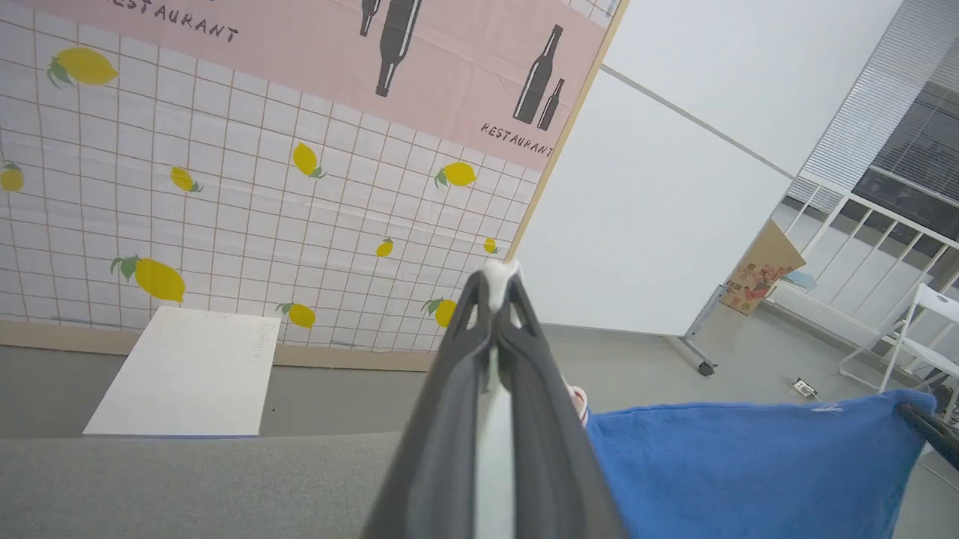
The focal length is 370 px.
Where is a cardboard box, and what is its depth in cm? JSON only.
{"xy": [770, 259], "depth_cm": 212.7}
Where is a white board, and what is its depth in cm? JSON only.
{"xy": [188, 388], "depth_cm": 53.8}
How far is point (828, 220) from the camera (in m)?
2.088
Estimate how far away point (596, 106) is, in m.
0.861
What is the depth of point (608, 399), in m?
1.074
